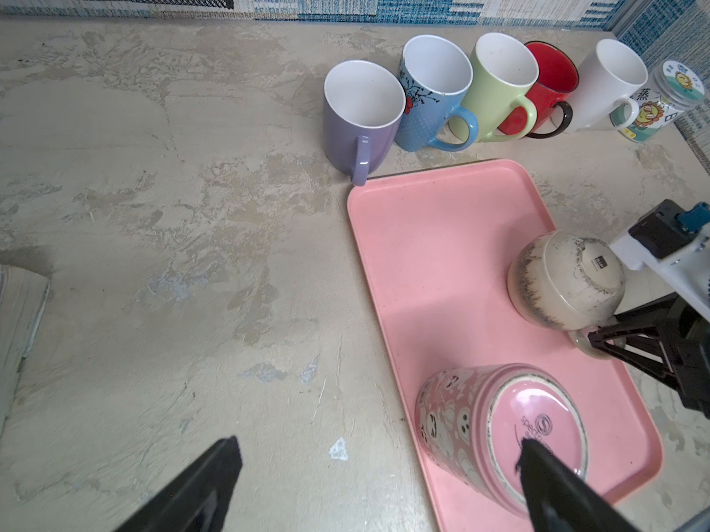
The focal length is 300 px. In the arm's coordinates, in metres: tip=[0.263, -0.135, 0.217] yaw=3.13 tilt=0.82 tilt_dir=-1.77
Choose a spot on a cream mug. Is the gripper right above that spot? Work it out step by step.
Cream mug: at (564, 280)
Going straight down, the gripper lands at: (333, 389)
Error right in the image ≈ 0.217 m
Error up in the image ≈ 0.093 m
Image right, in the arm's axes = (cos(yaw), sin(yaw)) = (cos(3.13), sin(3.13)) = (-1.000, 0.012)
Image up, in the arm's axes = (-sin(yaw), cos(yaw)) = (-0.012, -1.000)
Move = error right × image right + error up × image up = 0.217 × (-1.000, 0.012) + 0.093 × (-0.012, -1.000) = (-0.218, -0.090) m
Target = tip + move = (0.263, -0.135) + (-0.218, -0.090) = (0.045, -0.225) m
Length of the move = √((-0.218)² + (-0.090)²) = 0.236 m
Lined up (within 0.02 m)? 0.236 ≥ 0.02, so no
